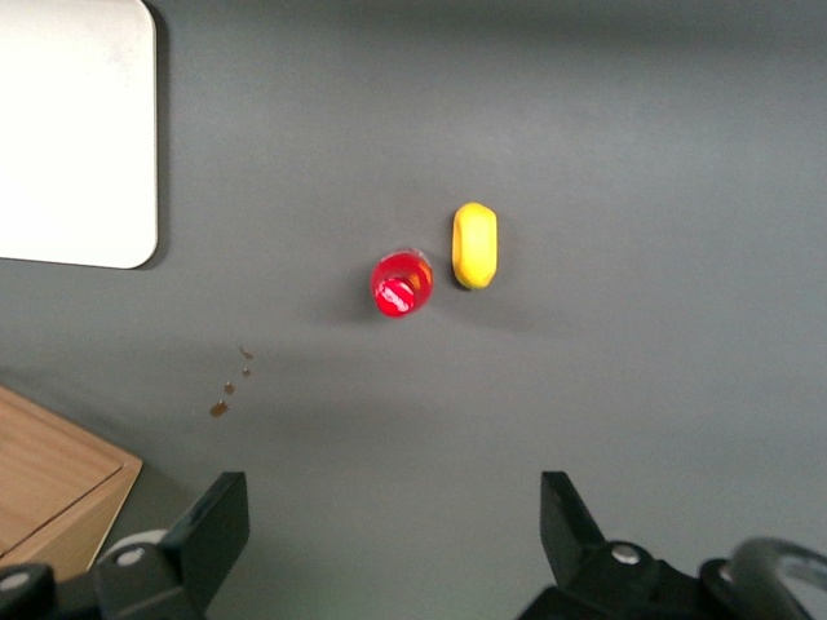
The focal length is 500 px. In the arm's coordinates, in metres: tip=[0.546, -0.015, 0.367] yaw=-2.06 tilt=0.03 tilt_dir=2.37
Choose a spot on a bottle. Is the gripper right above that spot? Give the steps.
Bottle: at (402, 284)
Going straight down, the gripper lands at: (415, 303)
Error right in the image ≈ -0.003 m
Error up in the image ≈ 0.040 m
Image right, in the arm's axes = (cos(yaw), sin(yaw)) = (cos(-2.06), sin(-2.06)) = (-0.470, -0.883)
Image up, in the arm's axes = (-sin(yaw), cos(yaw)) = (0.883, -0.470)
Move = error right × image right + error up × image up = -0.003 × (-0.470, -0.883) + 0.040 × (0.883, -0.470) = (0.037, -0.016) m
New position = tip + move = (0.546, -0.015) + (0.037, -0.016) = (0.583, -0.031) m
Length of the move = √(0.037² + (-0.016)²) = 0.040 m
Lined up (within 0.02 m)? 0.040 ≥ 0.02, so no
